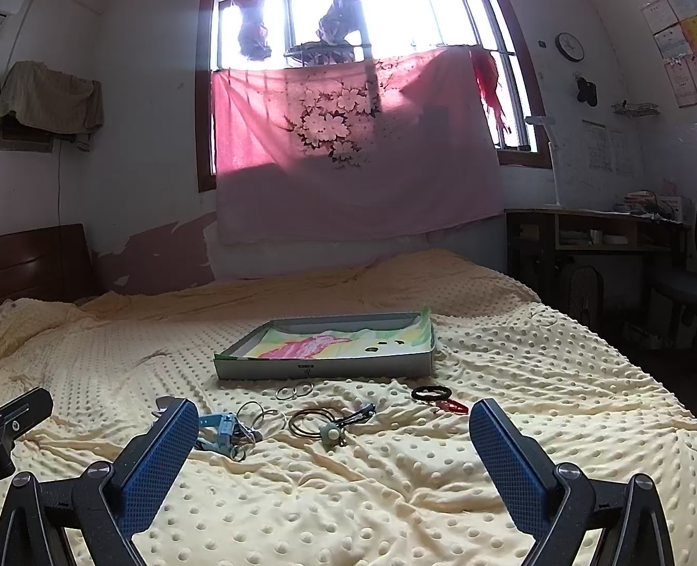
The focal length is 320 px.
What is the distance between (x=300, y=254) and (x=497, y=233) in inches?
36.65

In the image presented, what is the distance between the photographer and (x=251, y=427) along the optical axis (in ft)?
1.12

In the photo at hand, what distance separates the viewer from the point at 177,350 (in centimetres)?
61.0

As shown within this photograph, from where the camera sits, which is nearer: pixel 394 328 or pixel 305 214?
pixel 394 328

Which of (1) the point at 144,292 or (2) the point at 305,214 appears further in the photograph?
(1) the point at 144,292

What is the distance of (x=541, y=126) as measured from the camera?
128.2 cm

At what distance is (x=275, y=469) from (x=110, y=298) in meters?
1.50

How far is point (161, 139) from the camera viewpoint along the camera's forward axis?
1.39 meters

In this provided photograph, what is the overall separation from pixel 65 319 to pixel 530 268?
6.264 feet

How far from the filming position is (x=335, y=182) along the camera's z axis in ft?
4.57

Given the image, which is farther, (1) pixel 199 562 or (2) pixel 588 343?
(2) pixel 588 343

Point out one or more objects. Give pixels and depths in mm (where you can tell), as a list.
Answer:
- shallow grey tray (329,368): 440 mm
- black bracelet (431,392)

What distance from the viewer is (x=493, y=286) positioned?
81.0cm

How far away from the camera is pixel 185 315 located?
114.0 cm

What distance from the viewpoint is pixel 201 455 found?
0.903ft

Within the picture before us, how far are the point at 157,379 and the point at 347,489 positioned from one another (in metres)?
0.42

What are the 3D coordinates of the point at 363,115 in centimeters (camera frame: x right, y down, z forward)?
(7.7, -77.7, 134.3)

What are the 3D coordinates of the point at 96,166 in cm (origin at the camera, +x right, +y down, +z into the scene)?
(-150.7, -75.9, 141.3)
